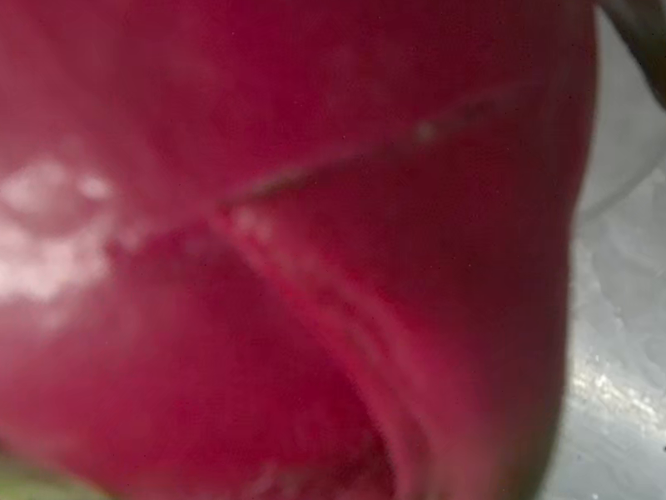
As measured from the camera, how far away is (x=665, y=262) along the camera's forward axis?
22.2 centimetres

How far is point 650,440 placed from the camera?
0.756ft

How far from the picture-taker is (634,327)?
23.3cm

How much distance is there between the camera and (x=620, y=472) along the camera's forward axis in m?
0.240

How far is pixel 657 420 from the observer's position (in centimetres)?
22.8

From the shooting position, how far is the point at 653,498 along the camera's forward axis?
0.758 ft

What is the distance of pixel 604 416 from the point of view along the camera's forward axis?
0.244 m
